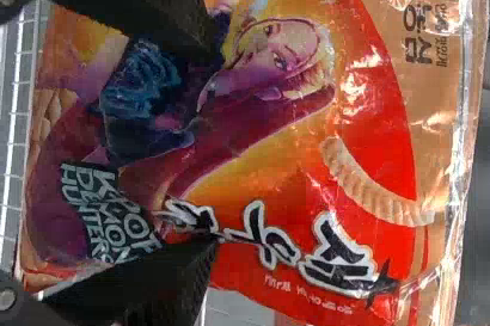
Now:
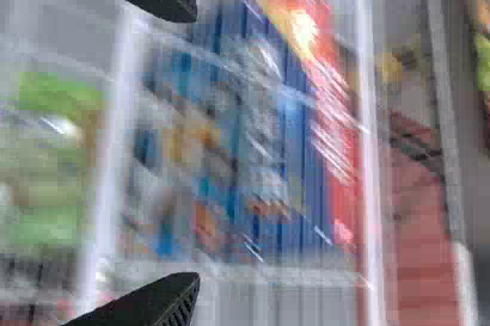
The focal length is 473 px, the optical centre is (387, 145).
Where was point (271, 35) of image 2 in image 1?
out of view
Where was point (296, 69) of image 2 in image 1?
out of view
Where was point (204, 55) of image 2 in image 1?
out of view
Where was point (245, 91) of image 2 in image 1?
out of view
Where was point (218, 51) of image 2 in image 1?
out of view
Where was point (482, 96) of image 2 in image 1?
out of view
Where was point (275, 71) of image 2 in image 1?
out of view
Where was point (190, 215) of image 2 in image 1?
out of view
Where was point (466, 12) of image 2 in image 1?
out of view
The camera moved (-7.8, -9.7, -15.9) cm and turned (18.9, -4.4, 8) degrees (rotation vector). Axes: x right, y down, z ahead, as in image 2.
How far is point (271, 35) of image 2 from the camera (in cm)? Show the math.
Same point in image 1: out of view, so can't triangulate
Depth: about 46.7 cm
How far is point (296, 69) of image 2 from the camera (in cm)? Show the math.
Same point in image 1: out of view, so can't triangulate
Depth: about 47.1 cm
